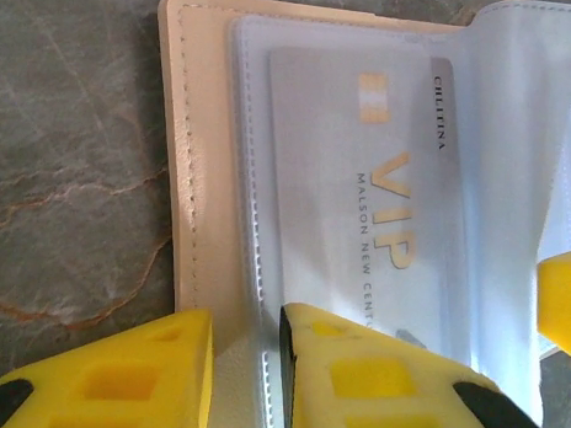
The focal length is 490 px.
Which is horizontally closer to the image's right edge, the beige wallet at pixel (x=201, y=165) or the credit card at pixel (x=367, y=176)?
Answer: the credit card
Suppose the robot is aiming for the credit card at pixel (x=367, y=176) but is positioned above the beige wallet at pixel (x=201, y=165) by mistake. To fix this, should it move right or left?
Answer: right
